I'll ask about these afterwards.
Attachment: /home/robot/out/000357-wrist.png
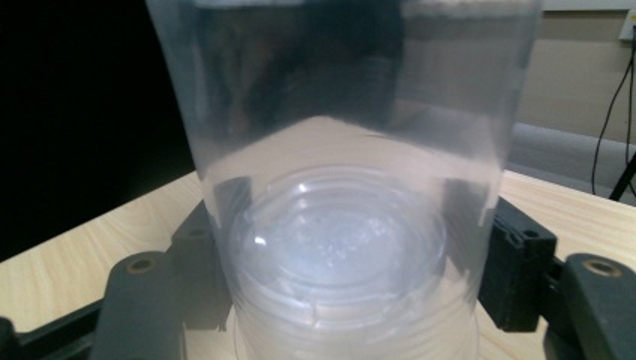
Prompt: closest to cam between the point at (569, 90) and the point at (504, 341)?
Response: the point at (504, 341)

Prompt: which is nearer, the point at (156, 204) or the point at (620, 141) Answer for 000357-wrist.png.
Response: the point at (156, 204)

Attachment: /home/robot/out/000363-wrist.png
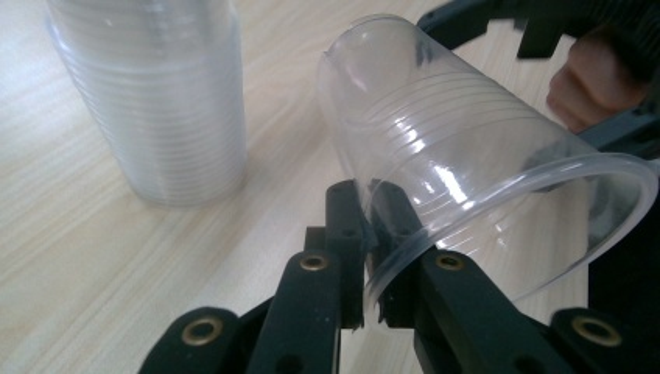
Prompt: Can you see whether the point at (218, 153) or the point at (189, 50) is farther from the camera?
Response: the point at (218, 153)

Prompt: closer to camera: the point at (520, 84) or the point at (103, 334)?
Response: the point at (103, 334)

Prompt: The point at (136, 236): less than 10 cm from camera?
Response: nope

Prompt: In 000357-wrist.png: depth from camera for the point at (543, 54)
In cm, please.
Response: 123.7 cm

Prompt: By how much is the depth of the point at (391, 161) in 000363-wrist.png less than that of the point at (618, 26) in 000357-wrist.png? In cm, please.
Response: 96.7 cm

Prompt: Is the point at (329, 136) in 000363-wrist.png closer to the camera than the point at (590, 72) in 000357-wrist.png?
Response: yep

